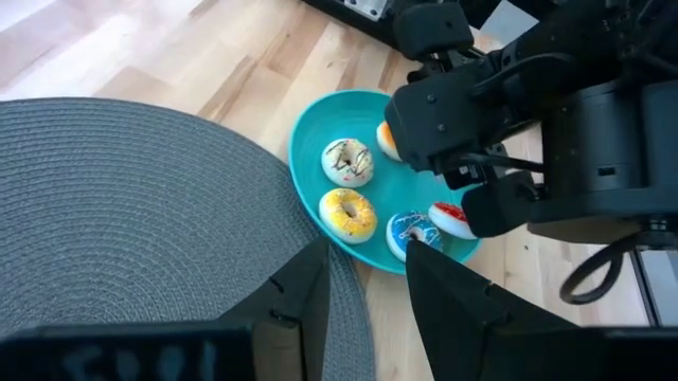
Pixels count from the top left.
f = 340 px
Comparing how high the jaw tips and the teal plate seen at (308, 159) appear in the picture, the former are lower.
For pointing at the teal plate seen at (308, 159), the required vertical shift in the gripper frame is down.
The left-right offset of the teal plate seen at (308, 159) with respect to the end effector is 4.0 cm left.
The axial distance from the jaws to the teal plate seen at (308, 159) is 20.3 cm.
